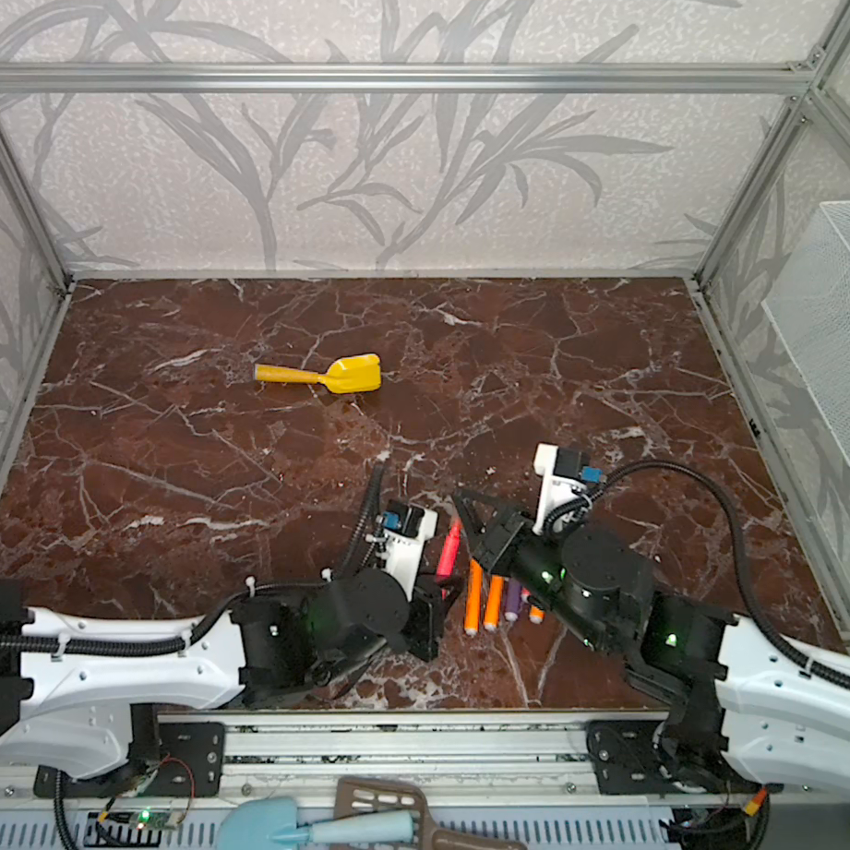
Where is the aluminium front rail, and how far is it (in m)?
(638, 758), 0.742 m
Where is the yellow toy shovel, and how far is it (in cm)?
(353, 373), 109.9 cm
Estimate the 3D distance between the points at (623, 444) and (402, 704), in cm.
49.5
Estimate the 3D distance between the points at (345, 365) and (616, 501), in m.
0.449
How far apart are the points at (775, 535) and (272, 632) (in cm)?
73.3
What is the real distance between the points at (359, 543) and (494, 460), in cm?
48.3
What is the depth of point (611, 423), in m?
1.048
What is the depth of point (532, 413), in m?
1.056
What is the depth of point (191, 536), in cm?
92.7
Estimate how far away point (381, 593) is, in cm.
57.9
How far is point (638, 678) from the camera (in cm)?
57.2
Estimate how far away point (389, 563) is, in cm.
66.5
